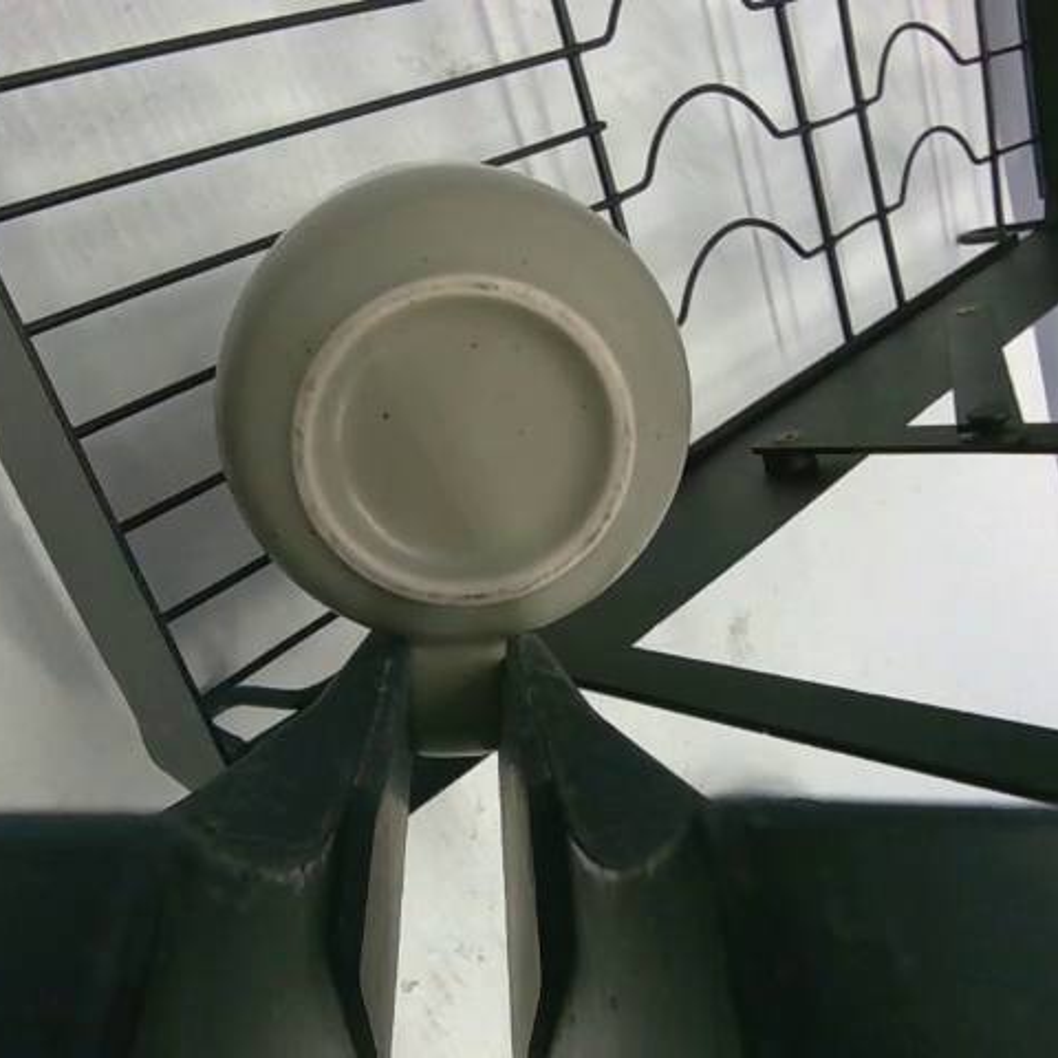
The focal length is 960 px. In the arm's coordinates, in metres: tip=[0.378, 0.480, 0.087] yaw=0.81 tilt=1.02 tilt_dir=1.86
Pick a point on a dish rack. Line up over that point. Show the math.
Dish rack: at (1048, 164)
Where the gripper would land: (249, 602)
Offset right in the picture ≈ 0.324 m
Offset up in the picture ≈ 0.153 m
Picture right, in the arm's axes = (cos(yaw), sin(yaw)) = (cos(0.81), sin(0.81)) = (0.689, 0.724)
Picture up, in the arm's axes = (-sin(yaw), cos(yaw)) = (-0.724, 0.689)
Move = offset right × picture right + offset up × picture up = 0.324 × (0.689, 0.724) + 0.153 × (-0.724, 0.689) = (0.112, 0.340) m
Goal = tip + move = (0.378, 0.480) + (0.112, 0.340) = (0.490, 0.820) m
Distance to move = √(0.112² + 0.340²) = 0.358 m
Lined up already (within 0.02 m)? 0.358 ≥ 0.02, so no
